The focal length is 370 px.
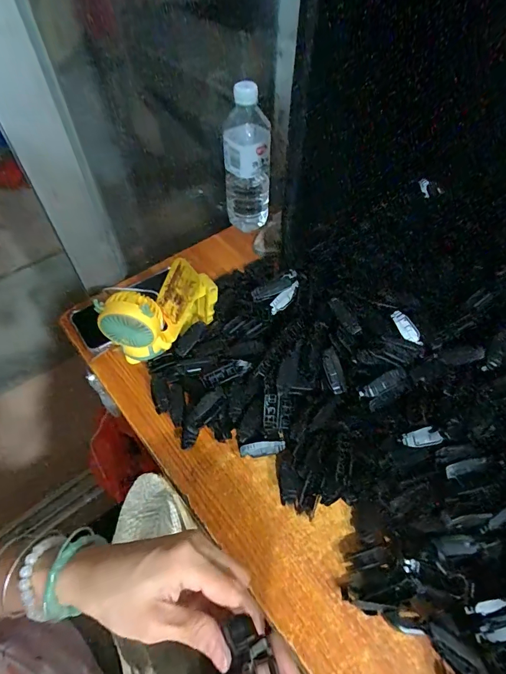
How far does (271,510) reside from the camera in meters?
0.370

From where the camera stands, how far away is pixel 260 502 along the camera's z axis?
0.375m

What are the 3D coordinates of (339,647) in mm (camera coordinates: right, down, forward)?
(73, 261, 310)

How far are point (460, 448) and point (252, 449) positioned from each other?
202mm

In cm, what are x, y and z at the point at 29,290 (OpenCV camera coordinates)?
(-83.6, -17.3, 138.3)

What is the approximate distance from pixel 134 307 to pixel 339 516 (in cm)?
30.1

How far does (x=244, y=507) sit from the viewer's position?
14.63 inches

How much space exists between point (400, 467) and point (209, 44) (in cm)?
44.7

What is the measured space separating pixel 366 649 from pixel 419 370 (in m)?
0.252

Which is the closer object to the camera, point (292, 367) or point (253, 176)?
point (292, 367)

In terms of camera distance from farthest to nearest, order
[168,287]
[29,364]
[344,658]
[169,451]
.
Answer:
1. [29,364]
2. [168,287]
3. [169,451]
4. [344,658]

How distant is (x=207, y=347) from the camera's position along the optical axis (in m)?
0.442

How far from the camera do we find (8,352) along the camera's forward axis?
49.83 inches

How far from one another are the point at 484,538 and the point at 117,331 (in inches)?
15.88

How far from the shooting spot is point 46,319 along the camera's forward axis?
1291 millimetres

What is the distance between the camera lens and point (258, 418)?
0.404 m

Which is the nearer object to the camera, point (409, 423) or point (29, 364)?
point (409, 423)

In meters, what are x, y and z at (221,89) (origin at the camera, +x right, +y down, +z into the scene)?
(-0.039, -0.306, 0.455)

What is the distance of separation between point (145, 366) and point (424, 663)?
0.396 meters

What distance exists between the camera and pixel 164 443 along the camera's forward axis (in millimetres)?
414

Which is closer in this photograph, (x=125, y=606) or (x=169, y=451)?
(x=125, y=606)

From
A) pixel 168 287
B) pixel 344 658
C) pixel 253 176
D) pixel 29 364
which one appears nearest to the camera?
pixel 344 658

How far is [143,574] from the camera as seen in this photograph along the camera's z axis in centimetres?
23.3
